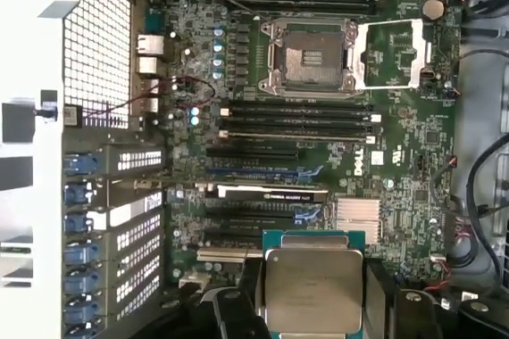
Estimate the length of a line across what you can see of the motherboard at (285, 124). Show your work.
True span: about 29.6 cm
Edges: (155, 121), (454, 129)
Span in the image = sqrt((454 - 155)^2 + (129 - 121)^2) = 299 px
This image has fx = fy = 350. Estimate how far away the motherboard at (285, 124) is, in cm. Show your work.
Distance = focal length * true span / span in the image = 350 * 29.6 / 299 = 34.6 cm
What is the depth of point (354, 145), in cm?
35.1
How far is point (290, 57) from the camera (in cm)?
34.4
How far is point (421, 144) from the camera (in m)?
0.351
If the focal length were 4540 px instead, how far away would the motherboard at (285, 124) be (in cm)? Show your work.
Distance = focal length * true span / span in the image = 4540 * 29.6 / 299 = 449.4 cm
